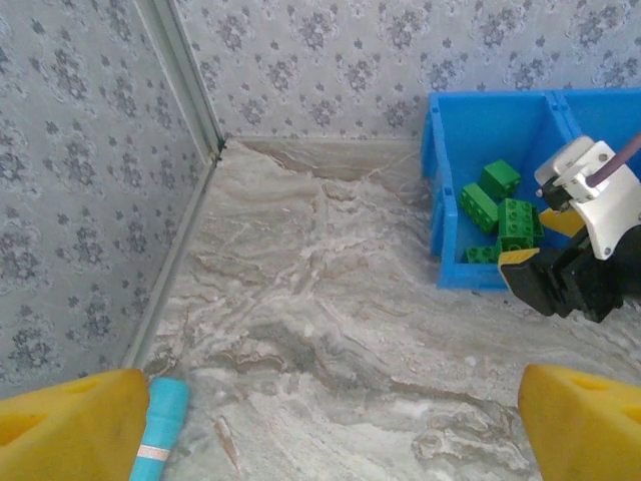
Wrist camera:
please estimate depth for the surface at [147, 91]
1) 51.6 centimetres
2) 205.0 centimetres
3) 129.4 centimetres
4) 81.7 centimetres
1)
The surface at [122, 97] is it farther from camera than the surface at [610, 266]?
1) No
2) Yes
2)
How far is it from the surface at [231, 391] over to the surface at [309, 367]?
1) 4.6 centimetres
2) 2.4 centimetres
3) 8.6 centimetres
3)
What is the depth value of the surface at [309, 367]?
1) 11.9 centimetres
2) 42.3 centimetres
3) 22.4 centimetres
2)
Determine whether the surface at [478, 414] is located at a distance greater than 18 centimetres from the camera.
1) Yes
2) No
1)
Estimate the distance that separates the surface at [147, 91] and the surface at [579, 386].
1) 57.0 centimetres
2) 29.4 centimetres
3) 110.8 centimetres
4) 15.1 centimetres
1)
